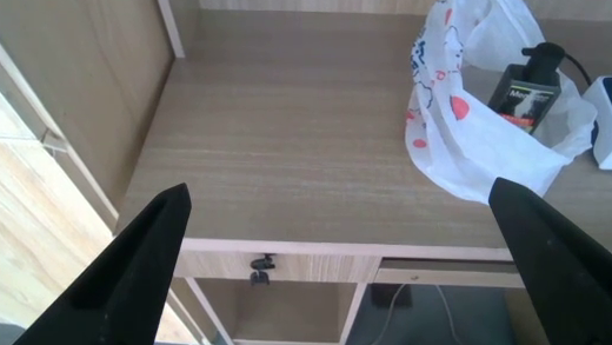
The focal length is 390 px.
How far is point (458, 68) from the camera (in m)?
0.42
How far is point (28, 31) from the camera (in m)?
0.32
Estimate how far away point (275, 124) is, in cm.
52.8
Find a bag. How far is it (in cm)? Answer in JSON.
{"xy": [467, 121], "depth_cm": 41.5}
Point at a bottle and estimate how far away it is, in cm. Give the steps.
Pixel: (529, 83)
Edge pixels: (507, 66), (557, 98)
Apparent span = sqrt((557 - 507)^2 + (98 - 66)^2) = 59 px
Actual span ≈ 6.7 cm
Distance from the camera = focal length * actual span / apparent span = 390 * 6.7 / 59 = 44.3 cm
